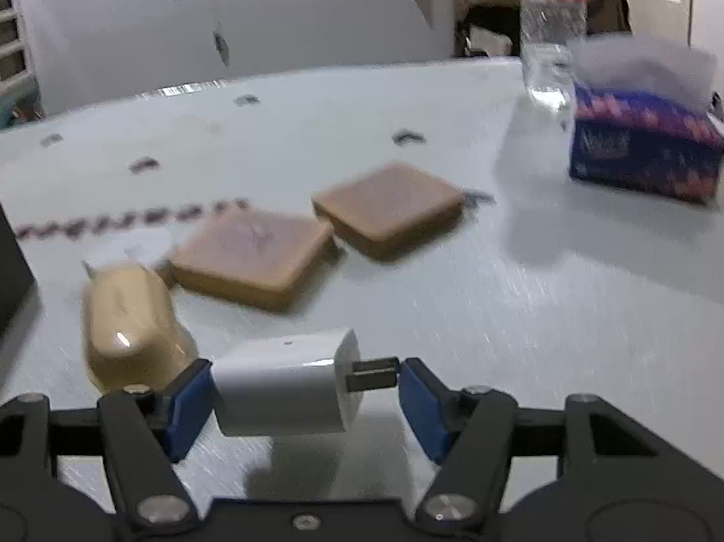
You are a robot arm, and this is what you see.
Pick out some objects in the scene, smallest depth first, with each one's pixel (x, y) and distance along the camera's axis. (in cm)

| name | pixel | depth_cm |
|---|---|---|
| beige computer mouse | [133, 334] | 18.1 |
| square brown coaster | [255, 258] | 25.7 |
| square brown coaster | [393, 208] | 28.1 |

